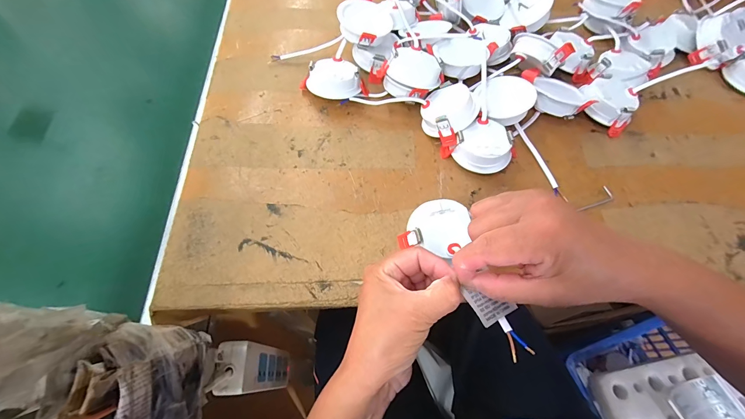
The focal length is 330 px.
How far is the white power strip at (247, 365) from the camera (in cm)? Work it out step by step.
Endpoints: (215, 367), (290, 367)
Physical span ≈ 10.6 cm
Apparent span = 290 − 215 = 75 px
Distance from the camera = focal length × physical span / apparent span = 330 × 10.6 / 75 = 46.6 cm
